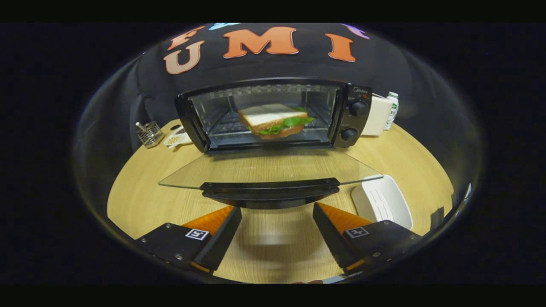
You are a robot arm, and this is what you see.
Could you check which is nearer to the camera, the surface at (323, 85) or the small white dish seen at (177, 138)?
The surface at (323, 85)
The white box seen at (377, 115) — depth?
29.4 centimeters
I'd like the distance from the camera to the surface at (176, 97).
18.3 centimeters
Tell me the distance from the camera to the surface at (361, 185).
18.6 centimeters
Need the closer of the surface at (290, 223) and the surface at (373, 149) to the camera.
The surface at (290, 223)
